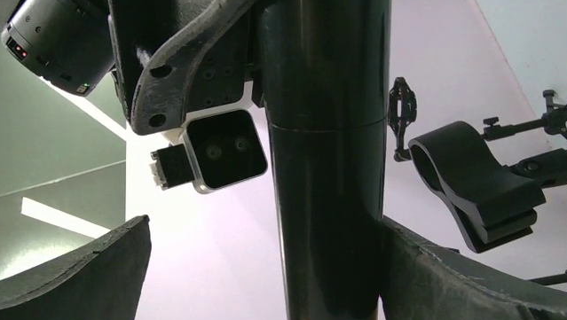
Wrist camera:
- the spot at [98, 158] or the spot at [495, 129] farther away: spot at [98, 158]
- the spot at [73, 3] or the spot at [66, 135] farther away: spot at [66, 135]
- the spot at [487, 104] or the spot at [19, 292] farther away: spot at [487, 104]
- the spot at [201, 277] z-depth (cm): 81.3
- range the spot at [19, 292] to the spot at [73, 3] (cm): 17.7
